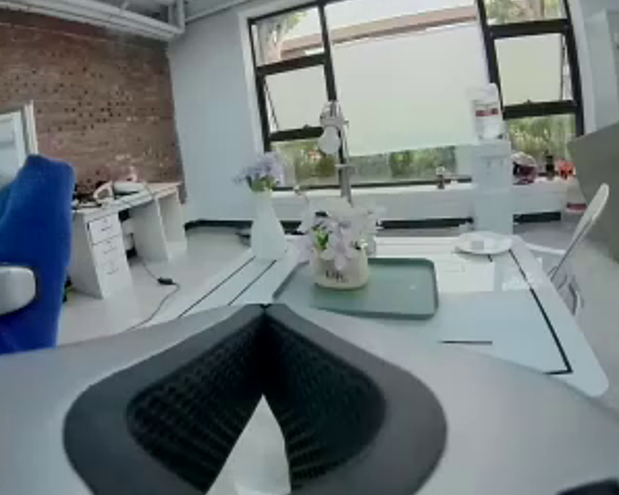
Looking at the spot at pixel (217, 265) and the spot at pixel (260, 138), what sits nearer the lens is the spot at pixel (217, 265).
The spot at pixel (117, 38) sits 2.40 m from the camera.
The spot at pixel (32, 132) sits 1.19 m from the camera.
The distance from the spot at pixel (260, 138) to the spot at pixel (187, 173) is 1.06 m.
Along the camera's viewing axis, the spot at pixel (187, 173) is 3.65 m out.
